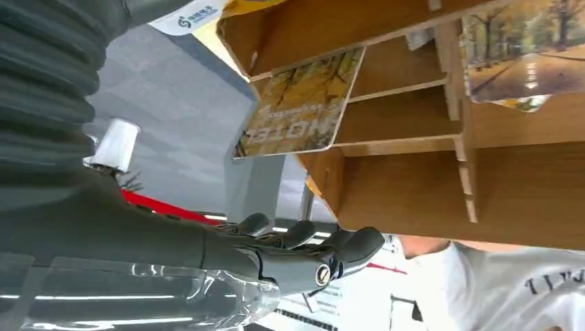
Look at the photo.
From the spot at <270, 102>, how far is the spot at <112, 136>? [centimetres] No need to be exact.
309 cm
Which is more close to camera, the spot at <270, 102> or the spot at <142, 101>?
the spot at <270, 102>
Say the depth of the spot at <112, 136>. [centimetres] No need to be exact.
274 cm
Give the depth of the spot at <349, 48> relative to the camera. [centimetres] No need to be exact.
13 cm
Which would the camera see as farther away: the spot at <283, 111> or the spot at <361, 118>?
the spot at <361, 118>
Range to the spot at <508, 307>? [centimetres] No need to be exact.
63 cm
